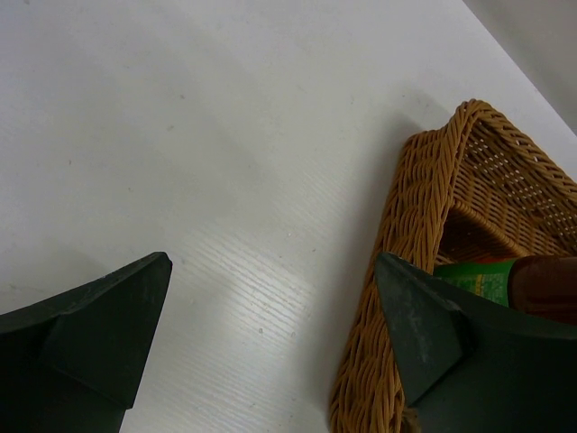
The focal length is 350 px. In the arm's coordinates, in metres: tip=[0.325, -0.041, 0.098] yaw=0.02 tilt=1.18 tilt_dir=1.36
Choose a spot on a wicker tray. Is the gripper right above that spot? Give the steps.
Wicker tray: at (478, 193)
Going straight down, the gripper lands at: (210, 276)
Offset right in the picture ~ 0.257 m
Offset up in the picture ~ 0.088 m
Picture right, in the arm's axes = (cos(yaw), sin(yaw)) = (cos(0.02), sin(0.02)) = (1.000, 0.020)
Picture up, in the arm's axes = (-sin(yaw), cos(yaw)) = (-0.020, 1.000)
Move = offset right * picture right + offset up * picture up = 0.257 * (1.000, 0.020) + 0.088 * (-0.020, 1.000) = (0.255, 0.093) m
Goal = tip + move = (0.325, -0.041) + (0.255, 0.093) = (0.580, 0.052) m
Distance to move = sqrt(0.255**2 + 0.093**2) = 0.271 m
Lined up (within 0.02 m)? 0.271 >= 0.02, so no
